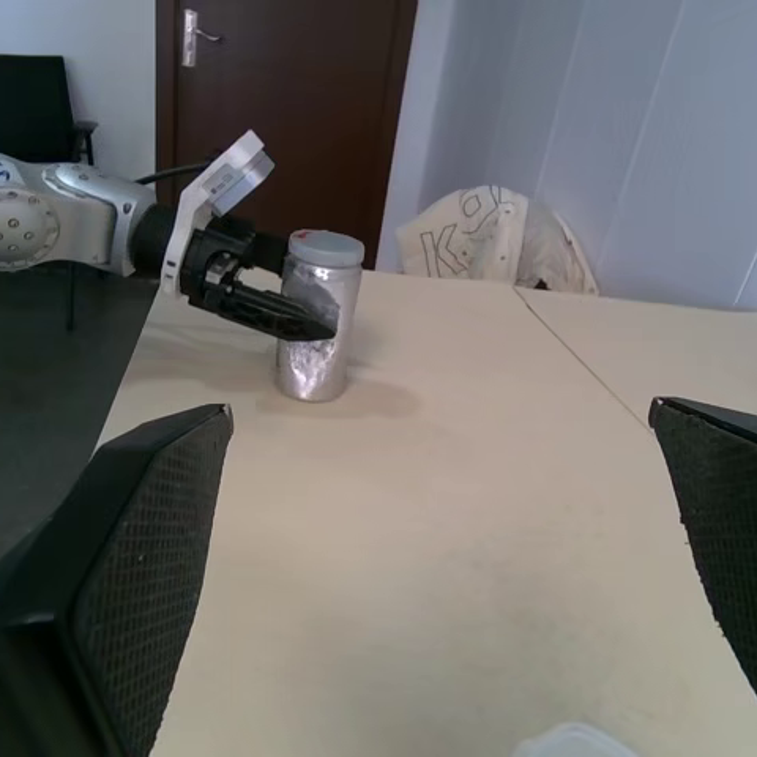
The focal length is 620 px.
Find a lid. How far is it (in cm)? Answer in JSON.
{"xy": [320, 248], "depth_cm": 39.2}
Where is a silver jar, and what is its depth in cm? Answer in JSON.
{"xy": [320, 279], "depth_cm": 39.3}
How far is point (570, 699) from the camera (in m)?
0.257
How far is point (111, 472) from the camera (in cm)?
7.2
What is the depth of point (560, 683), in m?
0.262
